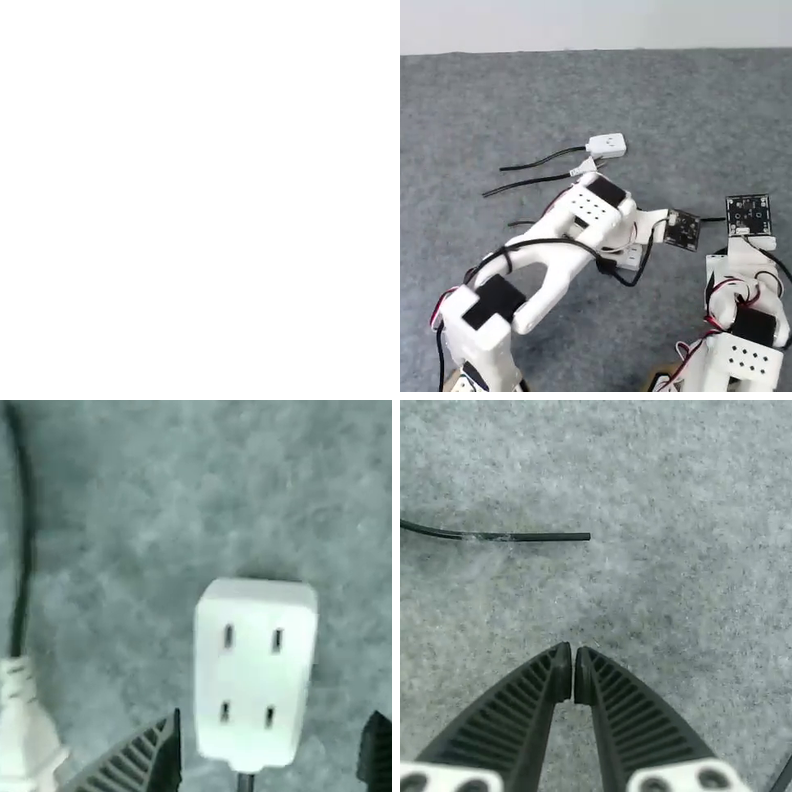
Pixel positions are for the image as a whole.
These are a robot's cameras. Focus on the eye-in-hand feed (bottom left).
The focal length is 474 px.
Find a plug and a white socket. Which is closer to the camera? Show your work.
Plug: at (24, 732), depth ≈ 15.0 cm
White socket: at (256, 668), depth ≈ 12.4 cm
Comparison: 12.4 < 15.0
Answer: white socket
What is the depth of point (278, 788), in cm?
16.0
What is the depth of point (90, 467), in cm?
13.2
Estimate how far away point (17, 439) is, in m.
0.133
